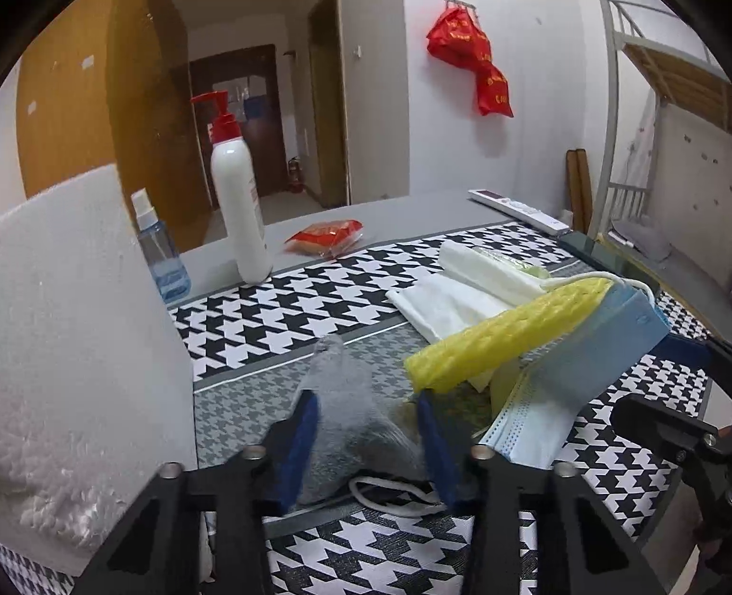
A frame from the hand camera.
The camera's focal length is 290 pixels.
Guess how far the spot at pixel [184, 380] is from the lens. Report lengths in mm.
About 165 millimetres.
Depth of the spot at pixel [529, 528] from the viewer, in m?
About 0.093 metres.
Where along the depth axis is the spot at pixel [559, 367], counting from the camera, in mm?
About 139 millimetres.
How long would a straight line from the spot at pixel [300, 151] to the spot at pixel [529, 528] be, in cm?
About 377.3 centimetres.
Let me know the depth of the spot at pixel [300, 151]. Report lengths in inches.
About 126.6 inches.
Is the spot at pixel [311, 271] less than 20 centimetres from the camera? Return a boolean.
False
